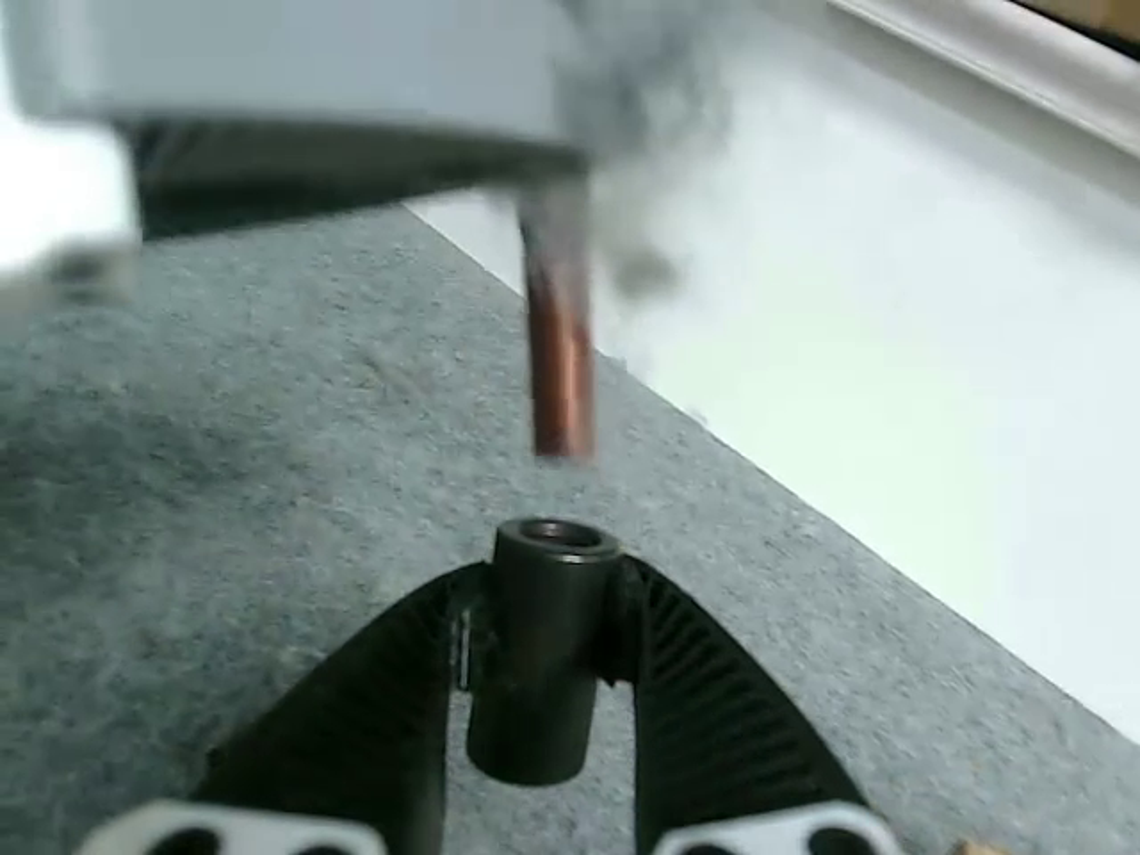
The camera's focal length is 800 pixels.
Question: How wide does the hand have to open to take the black sleeve at [538, 651]?
Answer: ~2.1 cm

Question: The black sleeve at [538, 651] is how far from the camera?
Answer: ~11.5 cm

